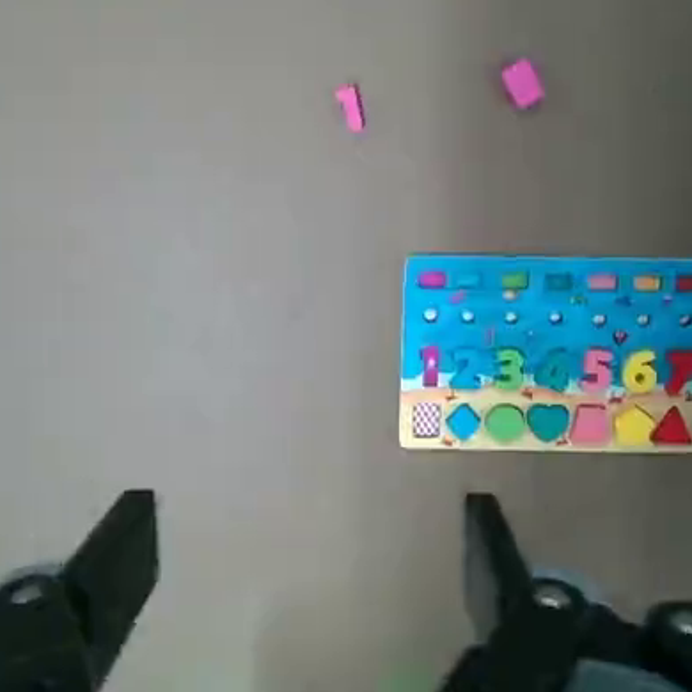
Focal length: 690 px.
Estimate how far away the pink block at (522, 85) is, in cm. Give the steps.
Real size ~ 3.6 cm
Opposite edges: (512, 64), (533, 105)
Size in the image = sqrt((533 - 512)**2 + (105 - 64)**2) = 46 px
Distance from the camera = focal length * real size / size in the image = 690 * 3.6 / 46 = 54.0 cm
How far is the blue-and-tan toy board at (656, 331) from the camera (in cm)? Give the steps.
Real size ~ 17.7 cm
Opposite edges: (655, 450), (657, 259)
Size in the image = sqrt((657 - 655)**2 + (450 - 259)**2) = 191 px
Distance from the camera = focal length * real size / size in the image = 690 * 17.7 / 191 = 63.9 cm
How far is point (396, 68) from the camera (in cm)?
55.7
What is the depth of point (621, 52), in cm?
55.0
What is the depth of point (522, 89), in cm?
54.8
